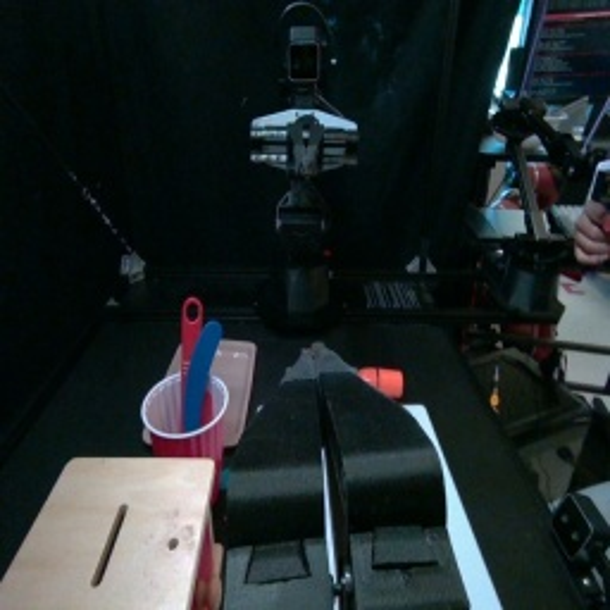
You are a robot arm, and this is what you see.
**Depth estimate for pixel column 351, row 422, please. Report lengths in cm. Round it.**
From where the picture was taken, pixel column 351, row 422 is about 9cm away.

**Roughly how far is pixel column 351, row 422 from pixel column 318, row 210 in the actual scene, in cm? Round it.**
As the crow flies, pixel column 351, row 422 to pixel column 318, row 210 is 56cm.

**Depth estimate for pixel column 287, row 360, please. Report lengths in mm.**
Measured from the camera, pixel column 287, row 360 is 647mm away.

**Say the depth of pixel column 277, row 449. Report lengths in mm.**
The distance between the lens and pixel column 277, row 449 is 81mm.

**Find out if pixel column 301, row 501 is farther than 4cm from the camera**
yes

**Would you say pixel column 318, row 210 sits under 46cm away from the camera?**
no

